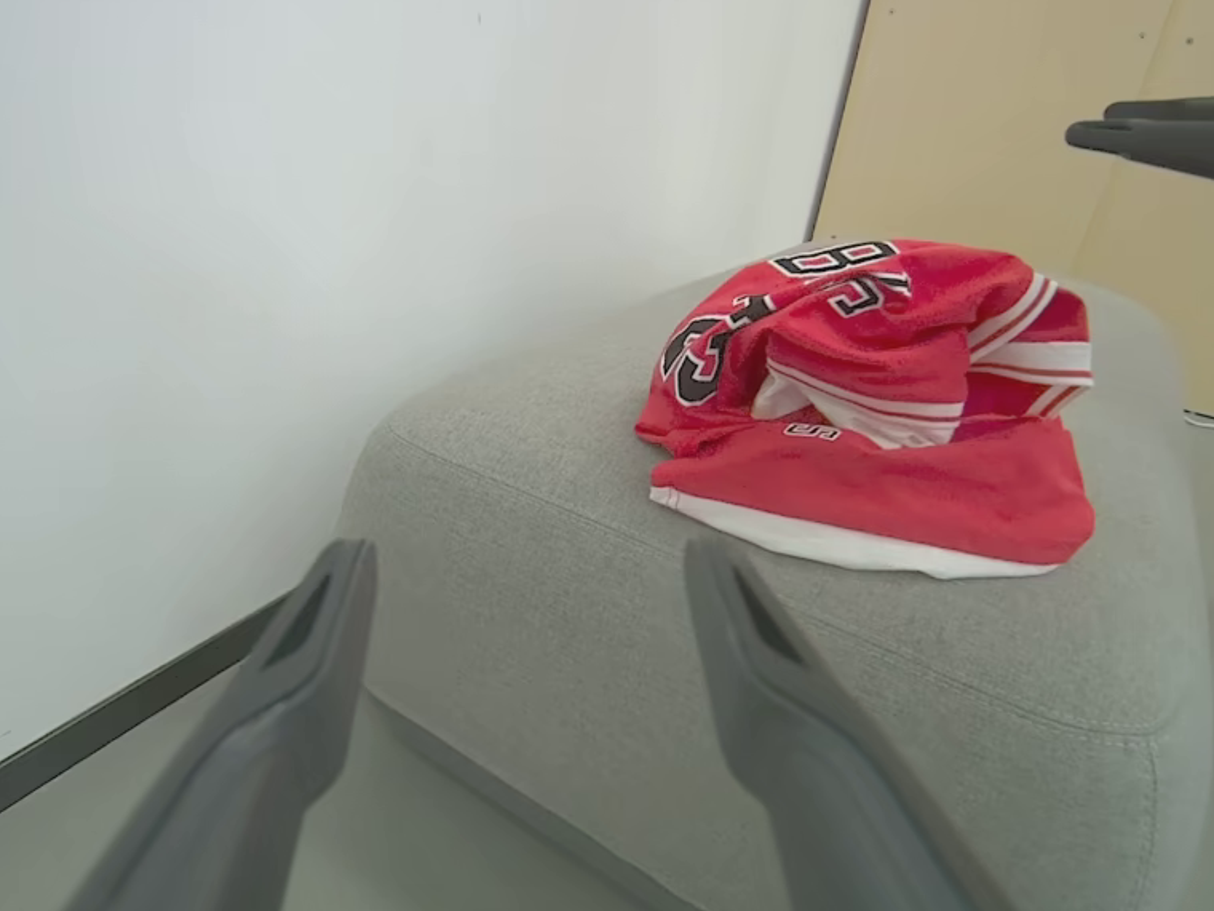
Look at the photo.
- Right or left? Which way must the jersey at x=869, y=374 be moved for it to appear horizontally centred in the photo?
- left
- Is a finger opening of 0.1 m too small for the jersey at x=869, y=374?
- yes
